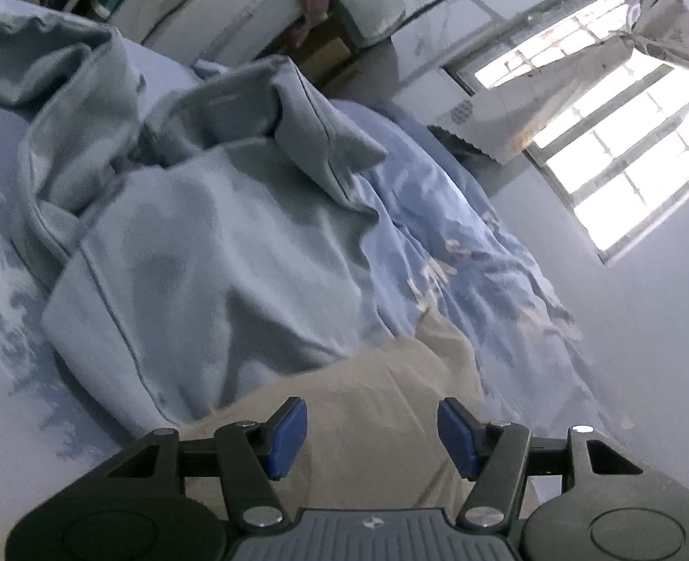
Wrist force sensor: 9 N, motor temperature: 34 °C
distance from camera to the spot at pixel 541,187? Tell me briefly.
Somewhere near 111.6 cm.
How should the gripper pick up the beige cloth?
Pinch a raised fold of the fabric gently and lift it slowly so it doesn't snag.
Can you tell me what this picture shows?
A two-fingered gripper faces crumpled grey-blue and beige cloth lying on blue patterned bedding, with a bright barred window at the upper right.
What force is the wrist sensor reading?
9 N
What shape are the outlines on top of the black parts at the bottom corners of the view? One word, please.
Oval
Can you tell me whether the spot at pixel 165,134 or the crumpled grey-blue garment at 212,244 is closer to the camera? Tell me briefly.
The crumpled grey-blue garment at 212,244 is closer.
